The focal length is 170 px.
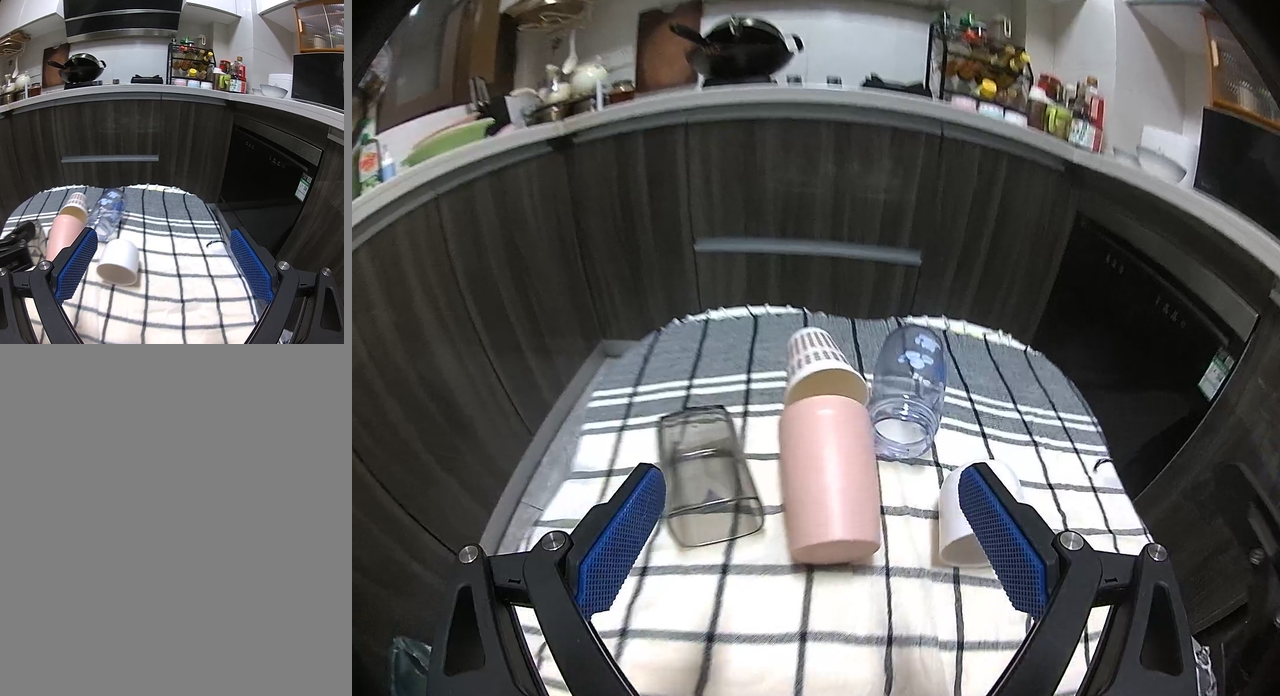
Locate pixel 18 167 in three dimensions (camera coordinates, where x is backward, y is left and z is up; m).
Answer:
(-0.843, 1.035, 0.052)

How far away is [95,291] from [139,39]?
5.153 ft

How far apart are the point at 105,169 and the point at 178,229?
2.333 ft

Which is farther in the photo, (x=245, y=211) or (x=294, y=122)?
(x=245, y=211)

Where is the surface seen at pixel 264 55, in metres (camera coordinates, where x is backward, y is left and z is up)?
(-0.831, -0.614, 0.772)

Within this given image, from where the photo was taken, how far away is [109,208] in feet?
1.139

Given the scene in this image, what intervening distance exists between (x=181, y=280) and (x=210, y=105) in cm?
85.8

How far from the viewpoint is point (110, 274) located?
0.761ft

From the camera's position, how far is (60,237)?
252 mm

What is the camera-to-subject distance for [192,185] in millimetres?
1090

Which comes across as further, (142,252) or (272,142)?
(272,142)

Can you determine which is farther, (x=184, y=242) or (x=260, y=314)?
(x=184, y=242)

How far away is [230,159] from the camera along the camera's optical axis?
97.3cm

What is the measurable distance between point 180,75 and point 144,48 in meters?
0.397

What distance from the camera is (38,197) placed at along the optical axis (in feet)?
1.440

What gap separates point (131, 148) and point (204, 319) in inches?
34.23

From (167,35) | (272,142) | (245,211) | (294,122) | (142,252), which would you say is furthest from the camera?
(167,35)

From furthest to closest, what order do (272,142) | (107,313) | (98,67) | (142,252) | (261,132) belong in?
(98,67) → (261,132) → (272,142) → (142,252) → (107,313)

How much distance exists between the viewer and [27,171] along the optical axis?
872 mm

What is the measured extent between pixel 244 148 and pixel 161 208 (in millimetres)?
565

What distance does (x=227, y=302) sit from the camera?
0.224m

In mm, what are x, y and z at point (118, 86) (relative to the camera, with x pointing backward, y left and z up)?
(-765, 258, 430)

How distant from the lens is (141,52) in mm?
1164
